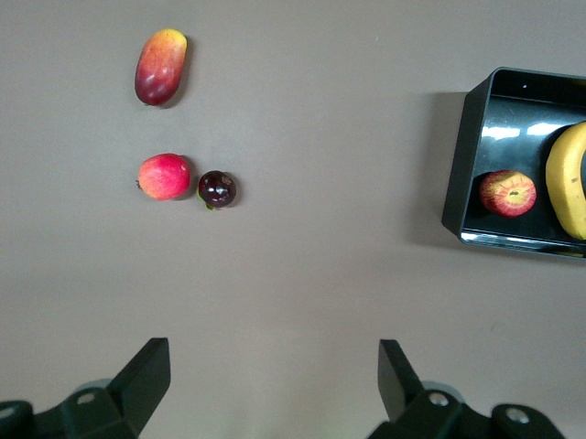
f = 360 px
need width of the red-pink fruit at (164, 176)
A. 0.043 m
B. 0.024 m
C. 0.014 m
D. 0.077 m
D
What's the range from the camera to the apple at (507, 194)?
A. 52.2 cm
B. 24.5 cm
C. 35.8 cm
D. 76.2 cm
A
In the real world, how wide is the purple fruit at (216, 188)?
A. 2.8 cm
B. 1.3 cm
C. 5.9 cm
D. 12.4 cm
C
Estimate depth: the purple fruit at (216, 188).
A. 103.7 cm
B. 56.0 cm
B
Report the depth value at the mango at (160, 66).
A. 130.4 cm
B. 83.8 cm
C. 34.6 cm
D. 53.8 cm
D
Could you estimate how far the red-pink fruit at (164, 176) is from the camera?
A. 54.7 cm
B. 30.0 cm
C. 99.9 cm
A
